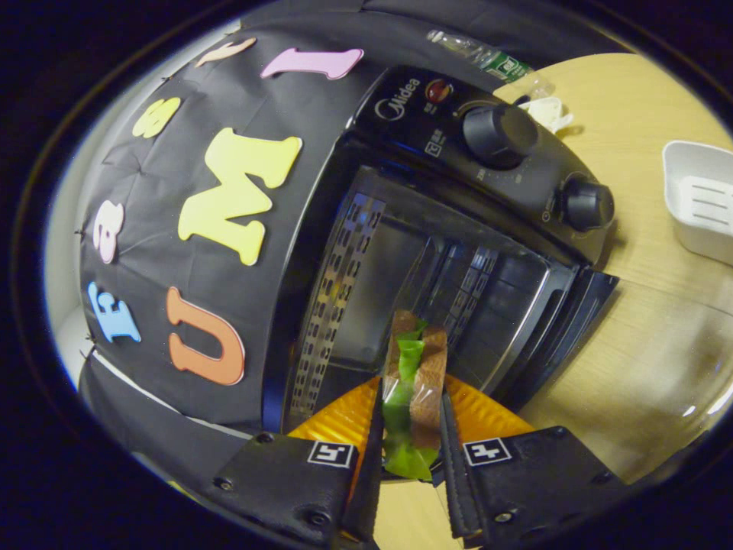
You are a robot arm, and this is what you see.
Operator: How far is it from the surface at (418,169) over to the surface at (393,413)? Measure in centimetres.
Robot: The distance is about 12.8cm.
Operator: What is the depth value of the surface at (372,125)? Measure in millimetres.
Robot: 77mm or so.
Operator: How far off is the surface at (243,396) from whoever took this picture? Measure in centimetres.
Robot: 66.8cm.
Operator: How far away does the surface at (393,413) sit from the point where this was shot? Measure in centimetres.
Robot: It's about 10.4cm away.
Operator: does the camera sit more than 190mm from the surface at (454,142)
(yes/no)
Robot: no
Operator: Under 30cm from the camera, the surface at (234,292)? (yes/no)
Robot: no
